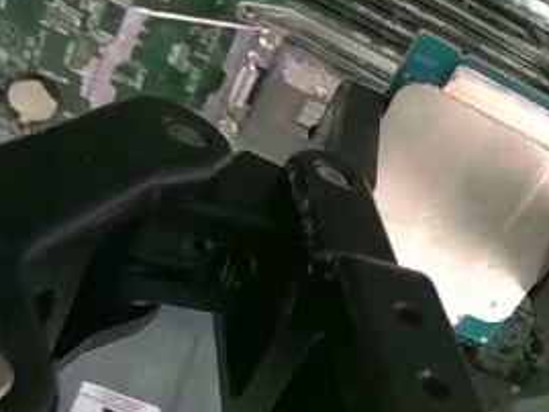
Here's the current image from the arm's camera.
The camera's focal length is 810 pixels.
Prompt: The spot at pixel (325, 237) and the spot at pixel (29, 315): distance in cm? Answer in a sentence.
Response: A straight line from the spot at pixel (325, 237) to the spot at pixel (29, 315) would be 3.5 centimeters long.

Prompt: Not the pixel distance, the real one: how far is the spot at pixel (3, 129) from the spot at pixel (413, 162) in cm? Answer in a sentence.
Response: Measured point to point, the spot at pixel (3, 129) and the spot at pixel (413, 162) are 28.7 centimeters apart.

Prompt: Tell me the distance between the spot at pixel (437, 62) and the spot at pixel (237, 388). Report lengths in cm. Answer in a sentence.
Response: The estimated distance from the spot at pixel (237, 388) to the spot at pixel (437, 62) is 6.4 centimeters.

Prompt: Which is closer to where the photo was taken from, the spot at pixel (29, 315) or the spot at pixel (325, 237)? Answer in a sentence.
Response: Between the spot at pixel (29, 315) and the spot at pixel (325, 237), the lens is nearest to the spot at pixel (29, 315).

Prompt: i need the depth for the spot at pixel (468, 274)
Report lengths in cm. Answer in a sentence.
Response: The camera sees the spot at pixel (468, 274) at a depth of 15.0 centimeters.

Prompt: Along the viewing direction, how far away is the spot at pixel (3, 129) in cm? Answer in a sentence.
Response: From the lens, the spot at pixel (3, 129) is about 38.7 centimeters away.

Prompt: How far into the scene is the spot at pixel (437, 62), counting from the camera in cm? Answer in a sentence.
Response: From where the picture was taken, the spot at pixel (437, 62) is about 13.3 centimeters away.

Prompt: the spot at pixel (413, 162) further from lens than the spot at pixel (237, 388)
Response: Yep

